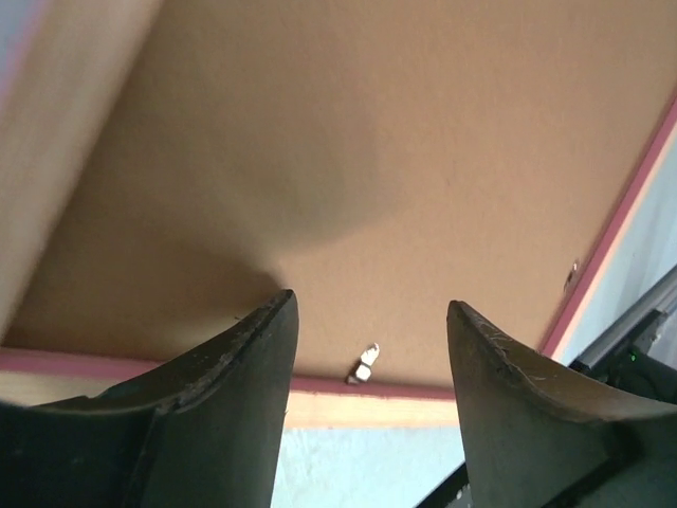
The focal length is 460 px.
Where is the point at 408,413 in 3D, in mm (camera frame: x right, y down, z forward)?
(37, 83, 232)

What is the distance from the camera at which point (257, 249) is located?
0.484 ft

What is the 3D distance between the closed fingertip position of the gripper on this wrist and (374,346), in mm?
58

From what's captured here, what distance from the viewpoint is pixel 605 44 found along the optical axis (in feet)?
0.737

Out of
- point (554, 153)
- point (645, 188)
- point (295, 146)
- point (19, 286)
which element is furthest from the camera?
point (645, 188)

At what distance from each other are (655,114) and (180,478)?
353 mm

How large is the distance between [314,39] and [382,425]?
177 millimetres

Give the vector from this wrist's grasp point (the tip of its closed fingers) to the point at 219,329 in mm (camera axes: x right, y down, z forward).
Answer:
(-48, 6, 1)

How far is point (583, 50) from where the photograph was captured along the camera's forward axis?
0.215m

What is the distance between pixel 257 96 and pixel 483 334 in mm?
88

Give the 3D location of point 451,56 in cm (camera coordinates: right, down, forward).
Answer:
(4.2, -7.3, 16.5)

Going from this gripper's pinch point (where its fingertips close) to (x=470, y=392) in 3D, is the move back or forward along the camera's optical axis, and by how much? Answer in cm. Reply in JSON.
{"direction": "back", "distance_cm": 4.2}

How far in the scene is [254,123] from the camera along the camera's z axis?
0.131 m

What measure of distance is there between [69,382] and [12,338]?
0.017 meters

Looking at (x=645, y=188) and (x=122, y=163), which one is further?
(x=645, y=188)

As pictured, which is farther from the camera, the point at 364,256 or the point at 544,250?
the point at 544,250

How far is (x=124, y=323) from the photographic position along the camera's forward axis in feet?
0.425

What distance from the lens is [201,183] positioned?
0.422 ft

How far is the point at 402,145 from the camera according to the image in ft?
0.550

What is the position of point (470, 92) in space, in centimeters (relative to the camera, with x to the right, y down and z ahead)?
(5.3, -6.5, 17.8)

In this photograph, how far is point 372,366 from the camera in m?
0.207

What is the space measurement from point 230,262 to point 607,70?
227mm

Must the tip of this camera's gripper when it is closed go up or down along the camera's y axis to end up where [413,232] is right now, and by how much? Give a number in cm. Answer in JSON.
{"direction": "up", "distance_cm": 2.8}

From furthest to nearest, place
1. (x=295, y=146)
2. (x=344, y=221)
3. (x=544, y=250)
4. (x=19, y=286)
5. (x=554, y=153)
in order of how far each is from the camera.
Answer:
(x=544, y=250) > (x=554, y=153) > (x=344, y=221) > (x=295, y=146) > (x=19, y=286)

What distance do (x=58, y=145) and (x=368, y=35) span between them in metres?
0.092

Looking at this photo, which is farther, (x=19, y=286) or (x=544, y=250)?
(x=544, y=250)

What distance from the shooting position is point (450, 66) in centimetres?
16.7
